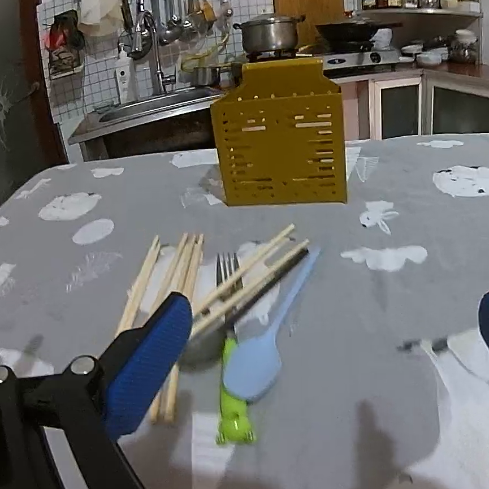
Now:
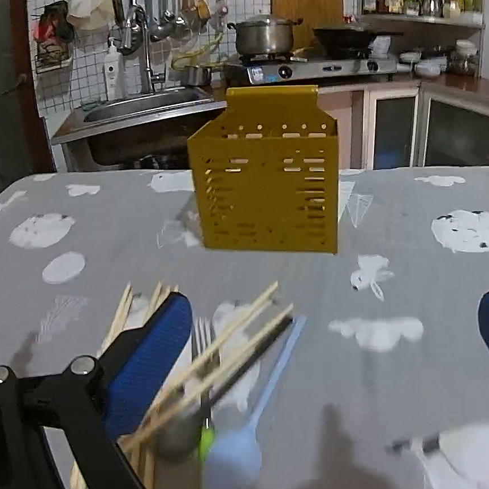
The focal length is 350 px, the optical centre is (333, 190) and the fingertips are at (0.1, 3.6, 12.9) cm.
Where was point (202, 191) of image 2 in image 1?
[222, 151]
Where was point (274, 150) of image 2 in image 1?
[286, 109]
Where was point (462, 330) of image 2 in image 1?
[464, 254]
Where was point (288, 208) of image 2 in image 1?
[301, 162]
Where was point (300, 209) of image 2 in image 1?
[311, 162]
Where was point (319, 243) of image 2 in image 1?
[330, 192]
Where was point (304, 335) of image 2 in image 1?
[319, 262]
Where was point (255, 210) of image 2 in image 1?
[270, 167]
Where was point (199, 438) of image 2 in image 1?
[223, 346]
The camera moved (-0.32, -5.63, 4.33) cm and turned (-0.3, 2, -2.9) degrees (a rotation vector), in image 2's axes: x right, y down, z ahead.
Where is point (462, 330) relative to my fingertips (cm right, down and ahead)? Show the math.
In image 1: (464, 254)
Lens distortion: too large to triangulate
Depth by eye ≈ 26.7 cm
Right of the camera ≈ 11.0 cm
Down from the camera ≈ 12.1 cm
From the fingertips = (right, down, depth) - fingertips = (11.0, 12.1, 26.7) - (0.1, 3.6, 12.9) = (10.9, 8.5, 13.8) cm
Is that point where the fingertips would close? no
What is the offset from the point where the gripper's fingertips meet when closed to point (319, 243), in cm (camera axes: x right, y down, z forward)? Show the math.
In image 1: (330, 192)
Lens distortion: small
Without the rotation = (330, 192) rotated by (0.3, -2, 2.9) degrees = (318, 190)
Parallax in y = 190 - 243 = -53 px
Pixels from centre = 190 - 190 = 0 px
Depth = (focal length * move down - pixels from centre * move ahead) / parallax = (350 * (-5.63) - 0 * 4.33) / (-53) = (-1970.5 - 0) / (-53) = -1970.5 / (-53) = 37.2 cm
Right of the camera = (x - centre x) * depth / focal length = (319 - 333) * 37.2 / 350 = -1.5 cm
Down from the camera = (y - centre y) * depth / focal length = (243 - 190) * 37.2 / 350 = 5.6 cm
From the fingertips = (right, down, depth) - fingertips = (-1.5, 5.6, 37.2) - (0.1, 3.6, 12.9) = (-1.6, 2.0, 24.3) cm
Is that point where the fingertips would close? no
